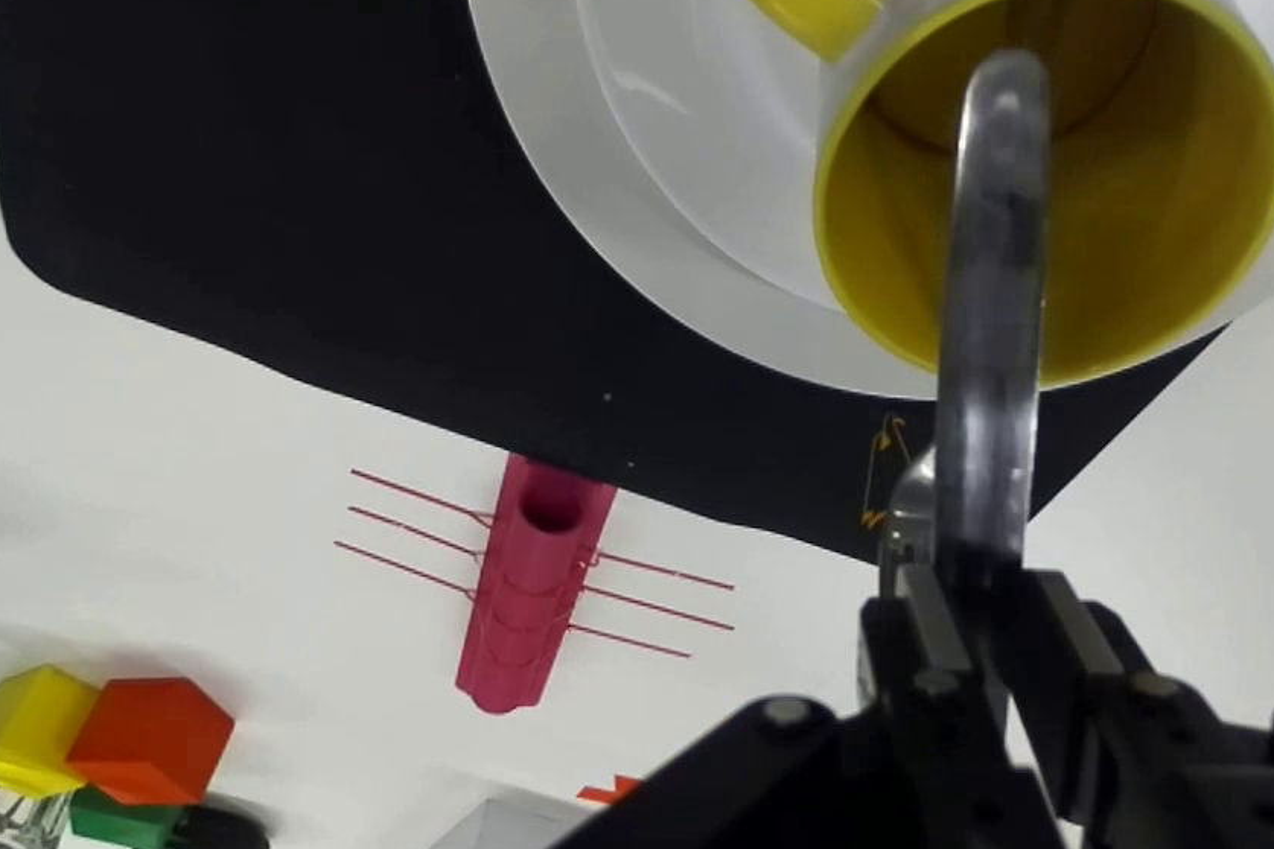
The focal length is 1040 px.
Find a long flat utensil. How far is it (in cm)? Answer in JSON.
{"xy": [994, 300], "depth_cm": 15.8}
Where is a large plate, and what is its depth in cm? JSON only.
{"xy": [539, 72], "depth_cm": 26.3}
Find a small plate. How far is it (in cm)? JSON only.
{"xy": [690, 133], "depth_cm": 27.2}
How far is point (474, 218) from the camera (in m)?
0.324
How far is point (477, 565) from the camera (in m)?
0.468
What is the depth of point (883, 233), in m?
0.226
